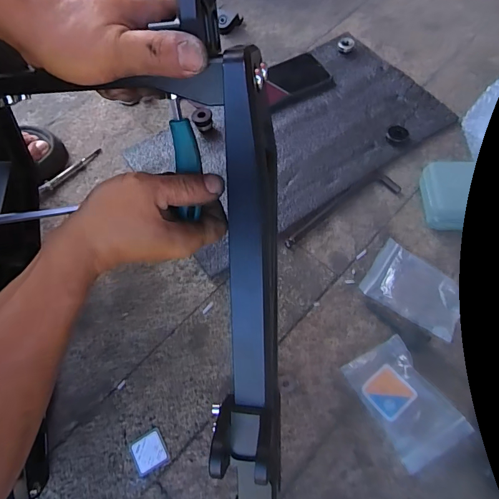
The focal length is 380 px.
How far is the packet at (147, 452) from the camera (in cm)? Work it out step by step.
Opposite edges: (143, 435), (157, 468)
Actual size ≈ 3.8 cm
Size in pixels = √((157 − 143)² + (468 − 435)²) = 36 px
Depth = focal length × actual size / size in pixels = 380 × 3.8 / 36 = 40.1 cm
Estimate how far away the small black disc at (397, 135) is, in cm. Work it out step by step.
Opposite edges: (386, 134), (409, 134)
Actual size ≈ 3.3 cm
Size in pixels = 409 − 386 = 23 px
Depth = focal length × actual size / size in pixels = 380 × 3.3 / 23 = 54.5 cm
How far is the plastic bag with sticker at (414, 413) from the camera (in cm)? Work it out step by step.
Opposite edges: (372, 349), (444, 454)
Actual size ≈ 13.6 cm
Size in pixels = √((444 − 372)² + (454 − 349)²) = 127 px
Depth = focal length × actual size / size in pixels = 380 × 13.6 / 127 = 40.7 cm
